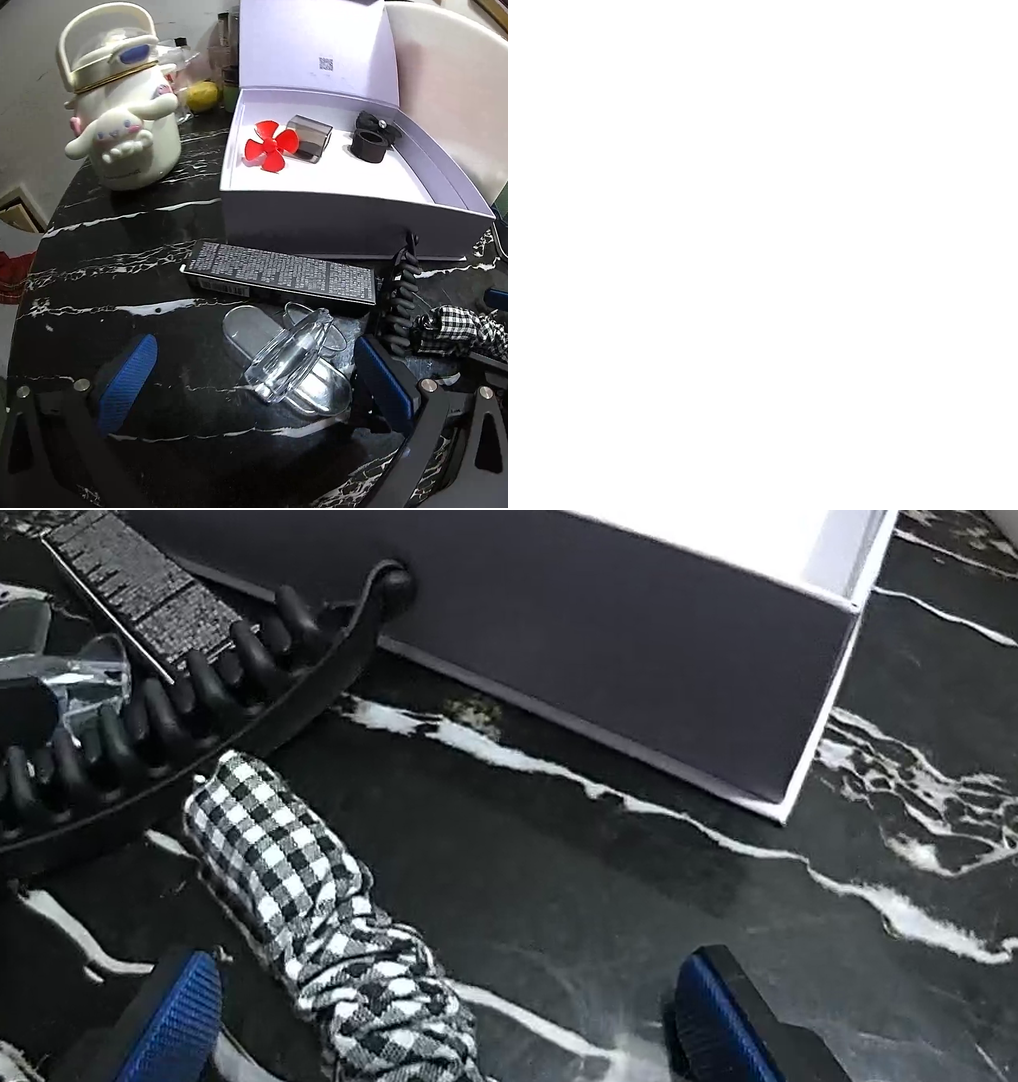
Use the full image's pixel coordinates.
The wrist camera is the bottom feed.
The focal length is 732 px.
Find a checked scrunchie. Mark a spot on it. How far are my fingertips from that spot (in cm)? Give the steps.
Where the fingertips would meet: pixel (455, 954), depth ≈ 12.9 cm
Checked scrunchie: pixel (370, 964), depth ≈ 10.4 cm
Forward = object depth - fingertip depth = 10.4 - 12.9 = -2.5 cm
Right of the fingertips ≈ -1.3 cm
Down from the fingertips ≈ -0.6 cm
Straight-line distance = sqrt(forward^2 + right^2 + down^2) = sqrt((-2.5)^2 + (-1.3)^2 + (-0.6)^2) = 2.9 cm
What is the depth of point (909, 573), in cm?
18.7
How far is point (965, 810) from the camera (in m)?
0.139
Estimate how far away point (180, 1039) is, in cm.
9.9
